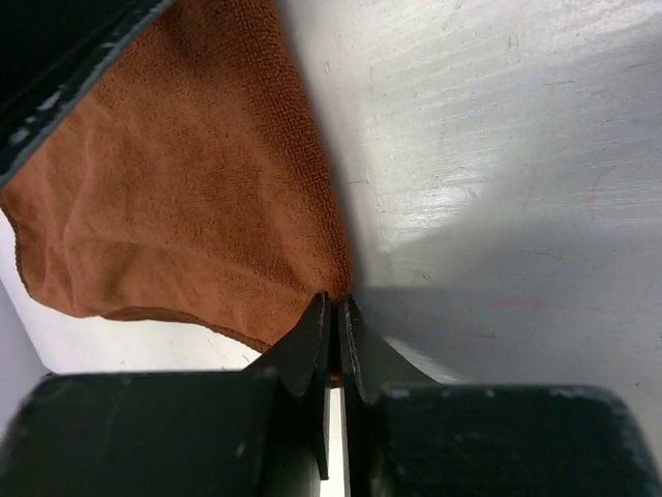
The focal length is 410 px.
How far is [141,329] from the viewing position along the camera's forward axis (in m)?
0.303

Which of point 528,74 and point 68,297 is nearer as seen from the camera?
point 528,74

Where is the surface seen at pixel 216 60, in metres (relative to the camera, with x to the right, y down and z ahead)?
(-0.041, -0.065, 0.135)

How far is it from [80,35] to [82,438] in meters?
0.079

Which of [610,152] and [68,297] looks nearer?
[610,152]

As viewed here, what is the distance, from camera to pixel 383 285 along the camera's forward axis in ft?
0.451

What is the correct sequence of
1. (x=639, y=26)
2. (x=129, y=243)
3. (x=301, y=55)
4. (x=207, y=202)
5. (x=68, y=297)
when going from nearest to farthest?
(x=639, y=26), (x=301, y=55), (x=207, y=202), (x=129, y=243), (x=68, y=297)

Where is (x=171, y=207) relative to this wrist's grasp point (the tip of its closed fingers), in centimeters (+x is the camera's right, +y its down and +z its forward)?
(-7.4, -3.9, 3.2)

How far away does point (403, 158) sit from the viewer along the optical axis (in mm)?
115

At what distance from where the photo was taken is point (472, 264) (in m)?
0.114

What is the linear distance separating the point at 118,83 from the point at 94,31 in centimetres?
10.5

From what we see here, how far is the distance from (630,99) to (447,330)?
0.250 feet

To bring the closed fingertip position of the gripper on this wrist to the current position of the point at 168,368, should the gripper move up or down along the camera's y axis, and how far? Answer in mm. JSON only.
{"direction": "down", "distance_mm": 65}

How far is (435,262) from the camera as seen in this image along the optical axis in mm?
121

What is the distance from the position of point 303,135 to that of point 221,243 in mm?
64

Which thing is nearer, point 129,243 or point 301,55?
point 301,55

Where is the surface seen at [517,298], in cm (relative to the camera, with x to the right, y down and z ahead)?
(4.8, 1.2, 10.9)

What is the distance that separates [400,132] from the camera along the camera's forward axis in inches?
4.45

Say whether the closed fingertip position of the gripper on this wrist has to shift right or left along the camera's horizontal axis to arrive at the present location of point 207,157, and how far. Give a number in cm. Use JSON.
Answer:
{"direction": "left", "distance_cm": 5.0}

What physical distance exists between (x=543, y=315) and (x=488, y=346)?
0.020 metres

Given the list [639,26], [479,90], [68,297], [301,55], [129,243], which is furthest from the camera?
[68,297]

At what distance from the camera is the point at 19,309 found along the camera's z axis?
62.8 cm

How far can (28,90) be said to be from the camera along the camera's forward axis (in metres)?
0.072

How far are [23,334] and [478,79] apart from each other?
80.8cm

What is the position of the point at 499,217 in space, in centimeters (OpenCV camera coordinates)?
(4.1, -1.0, 10.4)

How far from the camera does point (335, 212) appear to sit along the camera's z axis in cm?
13.4

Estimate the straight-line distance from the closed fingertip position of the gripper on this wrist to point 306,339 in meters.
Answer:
0.051
